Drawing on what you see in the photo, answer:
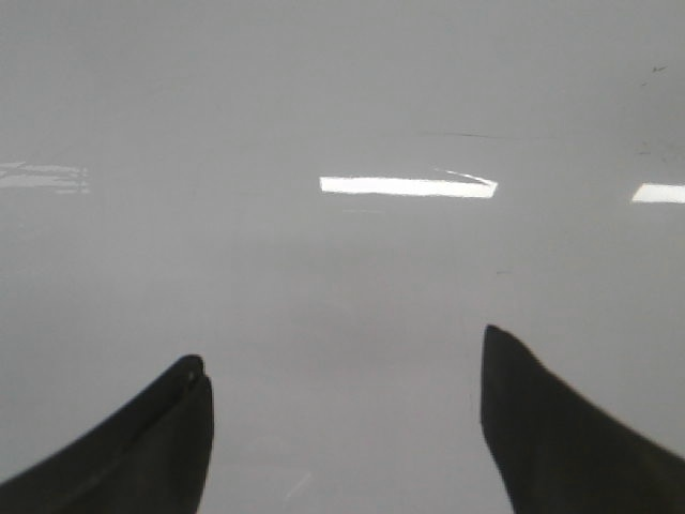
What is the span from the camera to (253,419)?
0.41 meters

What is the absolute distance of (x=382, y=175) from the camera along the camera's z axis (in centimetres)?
39.1

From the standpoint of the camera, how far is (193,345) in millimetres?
405

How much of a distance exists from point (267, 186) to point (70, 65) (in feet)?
0.57

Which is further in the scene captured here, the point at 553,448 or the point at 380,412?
the point at 380,412

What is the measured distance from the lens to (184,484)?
10.1 centimetres

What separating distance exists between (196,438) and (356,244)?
0.961 ft

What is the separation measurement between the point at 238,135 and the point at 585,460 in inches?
13.78

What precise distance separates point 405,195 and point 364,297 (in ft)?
0.27

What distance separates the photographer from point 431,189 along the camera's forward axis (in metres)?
0.39

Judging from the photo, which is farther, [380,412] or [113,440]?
[380,412]

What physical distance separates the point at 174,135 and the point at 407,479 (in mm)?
313

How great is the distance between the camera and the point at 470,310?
392 millimetres

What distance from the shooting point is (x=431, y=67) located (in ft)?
1.27

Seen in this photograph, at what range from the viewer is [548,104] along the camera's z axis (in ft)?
1.26

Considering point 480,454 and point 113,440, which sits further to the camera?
point 480,454

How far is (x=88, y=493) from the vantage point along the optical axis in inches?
2.81

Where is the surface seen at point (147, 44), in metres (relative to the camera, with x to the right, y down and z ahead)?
(-0.143, -0.149, 0.396)

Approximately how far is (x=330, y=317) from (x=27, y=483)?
328mm

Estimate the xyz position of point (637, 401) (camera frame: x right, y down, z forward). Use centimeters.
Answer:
(21.8, 11.4, 38.8)

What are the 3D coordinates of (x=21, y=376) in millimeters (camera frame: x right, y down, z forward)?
(-247, 103, 414)
